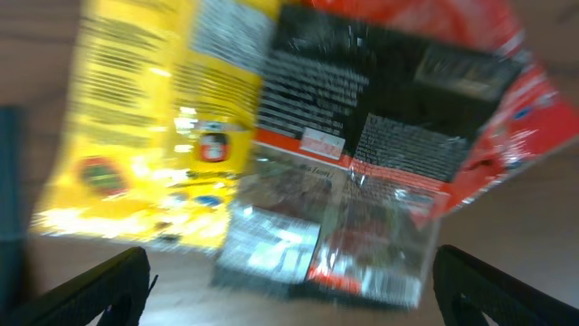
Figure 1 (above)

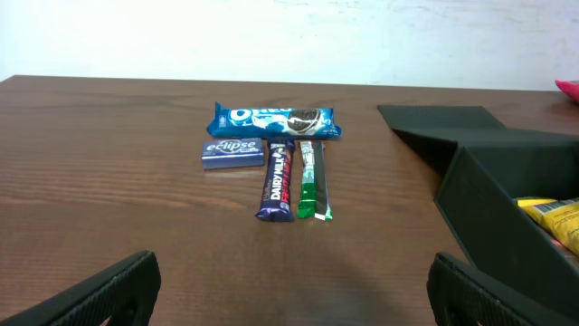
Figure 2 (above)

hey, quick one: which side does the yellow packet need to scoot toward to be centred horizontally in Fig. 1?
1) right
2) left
1
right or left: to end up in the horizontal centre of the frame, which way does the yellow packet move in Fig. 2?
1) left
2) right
1
